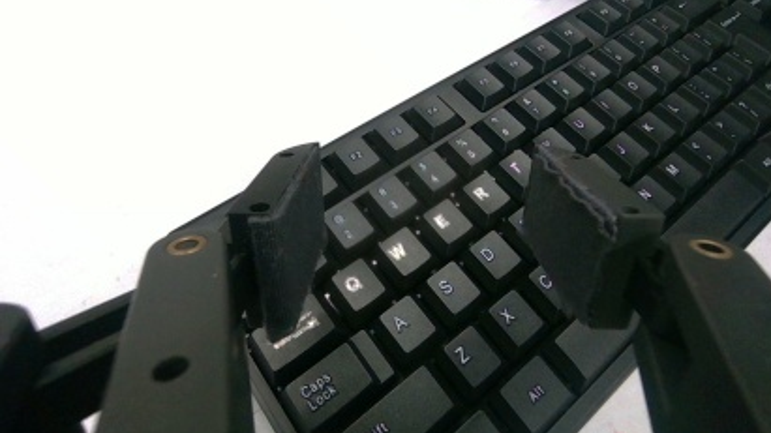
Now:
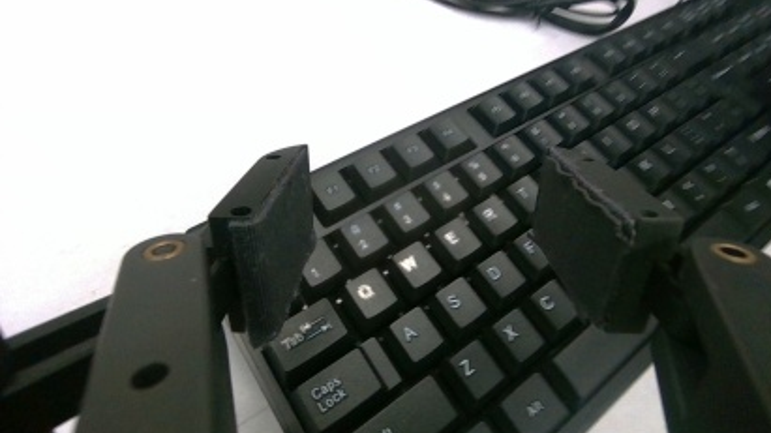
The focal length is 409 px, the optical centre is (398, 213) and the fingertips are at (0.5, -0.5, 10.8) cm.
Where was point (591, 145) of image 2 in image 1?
[587, 112]
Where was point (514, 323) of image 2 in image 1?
[511, 305]
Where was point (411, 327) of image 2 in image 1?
[402, 317]
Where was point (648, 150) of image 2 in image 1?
[648, 113]
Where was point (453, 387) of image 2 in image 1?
[449, 375]
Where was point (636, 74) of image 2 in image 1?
[635, 30]
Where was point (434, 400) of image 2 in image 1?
[428, 391]
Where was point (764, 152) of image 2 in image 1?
out of view
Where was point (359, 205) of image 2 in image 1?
[343, 194]
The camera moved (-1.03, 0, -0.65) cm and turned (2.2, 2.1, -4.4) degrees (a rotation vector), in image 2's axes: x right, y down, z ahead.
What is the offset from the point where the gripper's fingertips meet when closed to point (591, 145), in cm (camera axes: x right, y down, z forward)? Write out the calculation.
Match in image 1: (587, 112)
Lens distortion: small
With the camera's turn undone = (587, 112) rotated by (-2.2, -2.1, 4.4) degrees = (574, 144)
Shift in x = 574 - 591 = -17 px
Pixels from centre = 574 - 398 = 176 px
Depth = (focal length * move right - pixels from centre * move ahead) / shift = (409 * (-1.03) - 176 * (-0.65)) / (-17) = (-421.27 - (-114.4)) / (-17) = -306.87 / (-17) = 18.1 cm
Right of the camera = (x - centre x) * depth / focal length = (591 - 398) * 18.1 / 409 = 8.5 cm
Down from the camera = (y - centre y) * depth / focal length = (145 - 213) * 18.1 / 409 = -3.0 cm
From the fingertips = (right, down, depth) - fingertips = (8.5, -3.0, 18.1) - (0.5, -0.5, 10.8) = (8.0, -2.5, 7.3) cm
Between the fingers? no
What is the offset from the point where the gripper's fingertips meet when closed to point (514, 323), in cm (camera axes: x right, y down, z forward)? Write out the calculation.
Match in image 1: (511, 305)
Lens distortion: small
With the camera's turn undone = (511, 305) rotated by (-2.2, -2.1, 4.4) degrees = (488, 329)
Shift in x = 488 - 514 = -26 px
Pixels from centre = 488 - 398 = 90 px
Depth = (focal length * move right - pixels from centre * move ahead) / shift = (409 * (-1.03) - 90 * (-0.65)) / (-26) = (-421.27 - (-58.5)) / (-26) = -362.77 / (-26) = 14.0 cm
Right of the camera = (x - centre x) * depth / focal length = (514 - 398) * 14.0 / 409 = 4.0 cm
Down from the camera = (y - centre y) * depth / focal length = (323 - 213) * 14.0 / 409 = 3.8 cm
From the fingertips = (right, down, depth) - fingertips = (4.0, 3.8, 14.0) - (0.5, -0.5, 10.8) = (3.5, 4.3, 3.2) cm
Between the fingers? no
